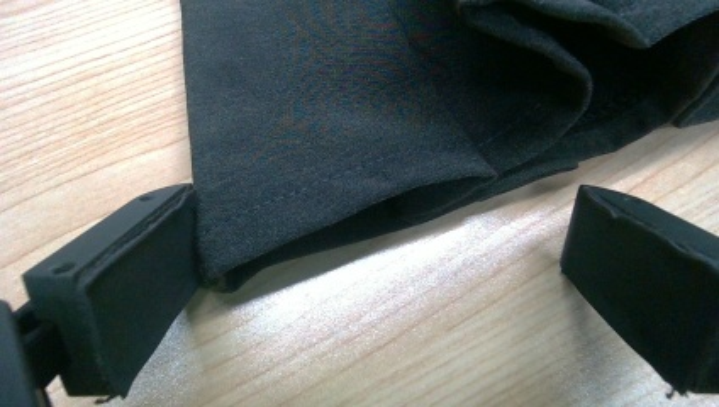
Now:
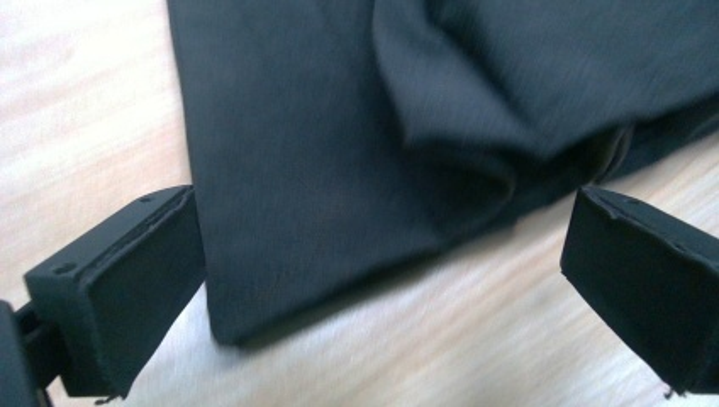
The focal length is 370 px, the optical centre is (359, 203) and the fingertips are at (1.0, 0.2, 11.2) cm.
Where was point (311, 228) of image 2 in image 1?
[330, 144]
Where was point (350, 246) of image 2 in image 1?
[380, 165]
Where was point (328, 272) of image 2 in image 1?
[350, 191]
